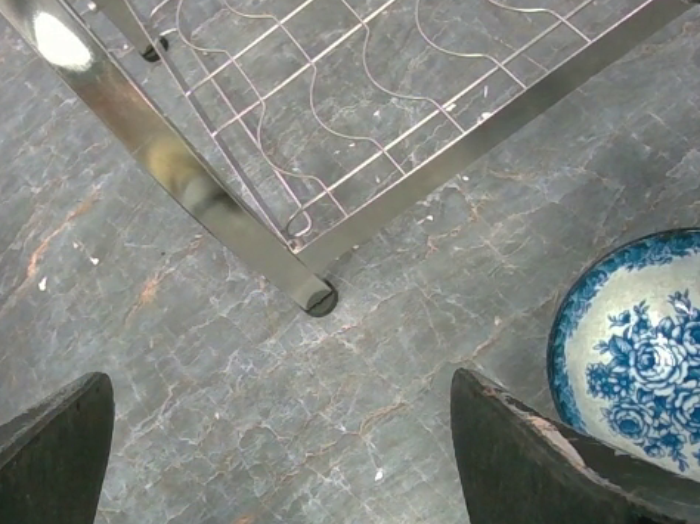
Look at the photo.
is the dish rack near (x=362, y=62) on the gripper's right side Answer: Yes
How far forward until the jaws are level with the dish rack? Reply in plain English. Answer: Around 0.319 meters forward.
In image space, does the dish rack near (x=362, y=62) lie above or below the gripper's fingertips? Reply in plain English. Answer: In the image, the dish rack near (x=362, y=62) is above the gripper's fingertips.
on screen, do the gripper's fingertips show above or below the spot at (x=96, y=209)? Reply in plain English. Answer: In the frame, the gripper's fingertips are below the spot at (x=96, y=209).
